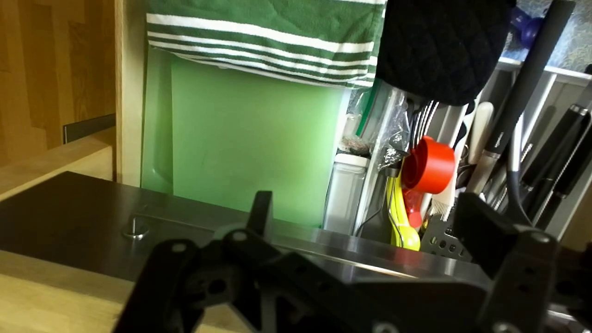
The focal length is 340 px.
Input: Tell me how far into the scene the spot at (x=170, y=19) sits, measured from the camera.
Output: 45.1 centimetres
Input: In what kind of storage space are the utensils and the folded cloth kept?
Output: An open kitchen drawer
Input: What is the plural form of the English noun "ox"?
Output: Oxen
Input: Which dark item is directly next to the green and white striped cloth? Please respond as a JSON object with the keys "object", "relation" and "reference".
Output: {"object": "black quilted item", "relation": "next to", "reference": "green and white striped cloth"}
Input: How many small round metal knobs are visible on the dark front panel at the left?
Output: One
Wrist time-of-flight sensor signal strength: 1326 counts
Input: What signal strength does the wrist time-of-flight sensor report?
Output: 1326 counts
